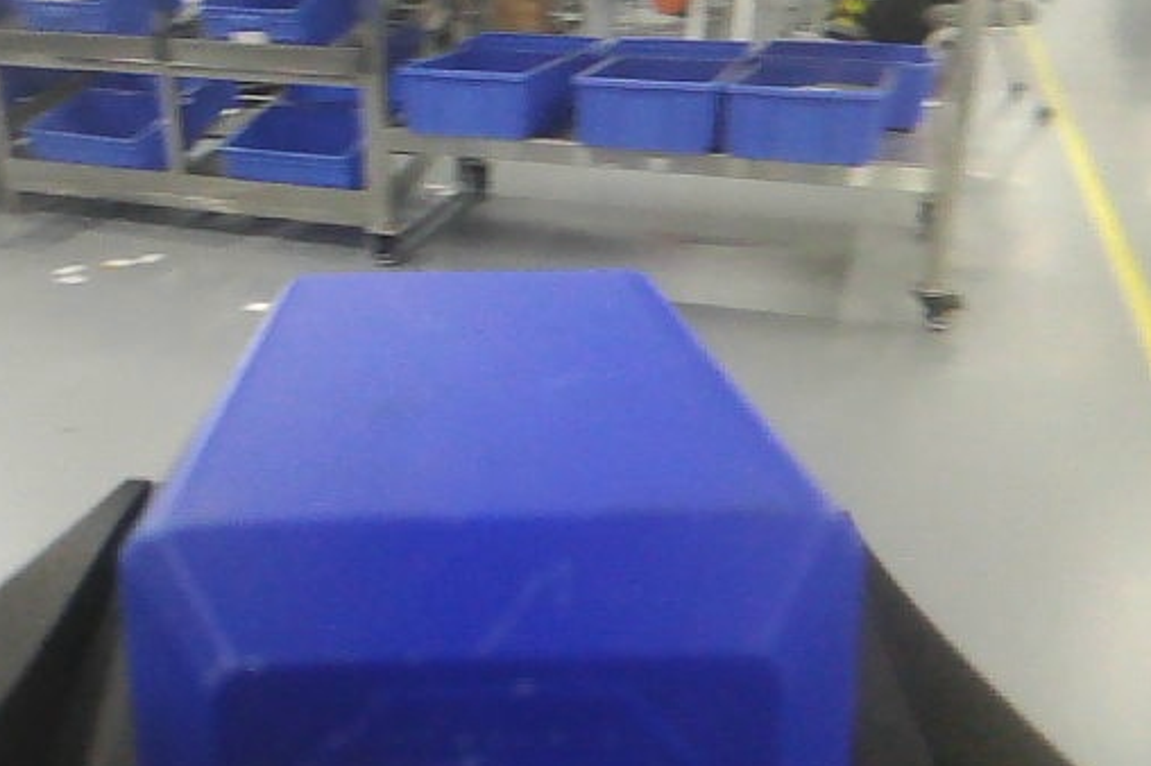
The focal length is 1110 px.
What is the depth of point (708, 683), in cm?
6.7
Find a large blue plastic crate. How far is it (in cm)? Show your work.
Location: (558, 617)
Edges: (125, 598), (859, 598)
Size in the image = 859 - 125 = 734 px
Actual size ≈ 4.9 cm
Depth = focal length * actual size / size in the image = 1110 * 4.9 / 734 = 7.4 cm
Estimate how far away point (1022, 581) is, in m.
1.760
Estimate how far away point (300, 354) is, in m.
0.103
